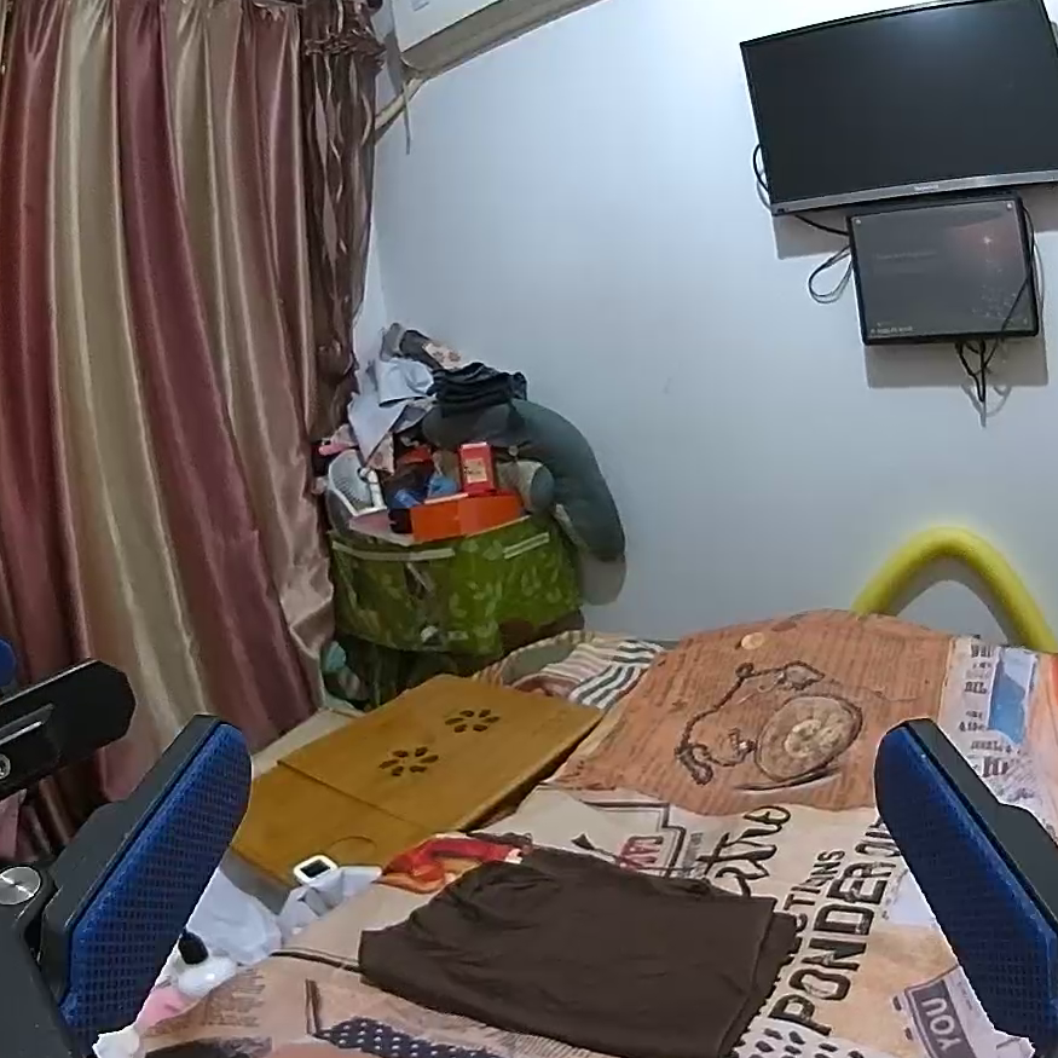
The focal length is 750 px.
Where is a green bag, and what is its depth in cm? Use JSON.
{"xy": [475, 595], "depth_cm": 177.0}
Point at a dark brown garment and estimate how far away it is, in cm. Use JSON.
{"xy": [577, 949], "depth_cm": 45.0}
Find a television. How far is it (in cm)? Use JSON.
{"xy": [932, 98], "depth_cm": 122.7}
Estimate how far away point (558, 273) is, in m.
1.971
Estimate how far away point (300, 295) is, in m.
2.083
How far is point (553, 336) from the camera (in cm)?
202.6
